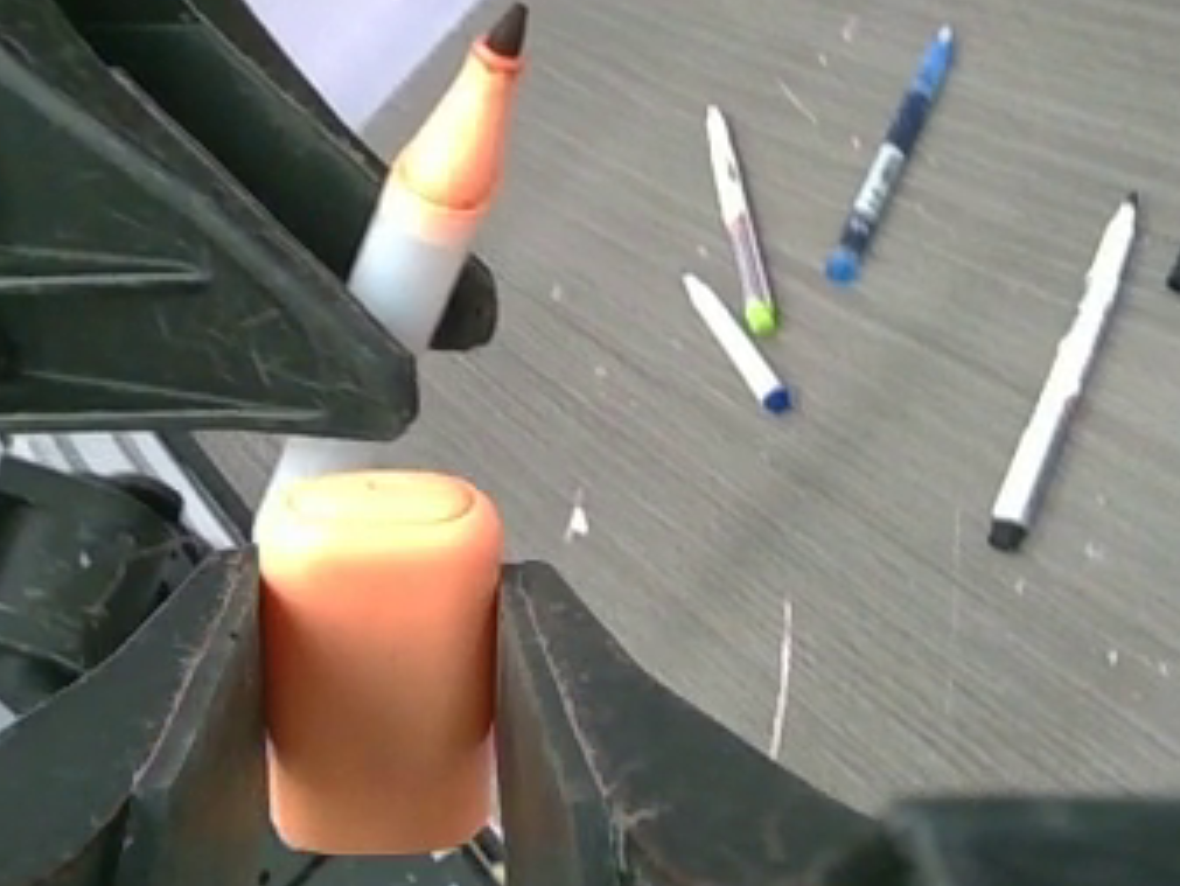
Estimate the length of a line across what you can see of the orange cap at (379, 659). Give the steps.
Physical size: about 3.9 cm
Endpoints: (379, 471), (379, 852)
Size in the image = 852 - 471 = 381 px
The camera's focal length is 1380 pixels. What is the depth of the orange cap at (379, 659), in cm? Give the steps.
Distance = focal length * physical size / size in the image = 1380 * 3.9 / 381 = 14.1 cm
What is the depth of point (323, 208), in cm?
22.4
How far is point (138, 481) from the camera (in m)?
0.520
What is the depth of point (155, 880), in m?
0.081
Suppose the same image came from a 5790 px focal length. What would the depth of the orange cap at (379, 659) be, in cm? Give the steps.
Distance = focal length * physical size / size in the image = 5790 * 3.9 / 381 = 59.3 cm
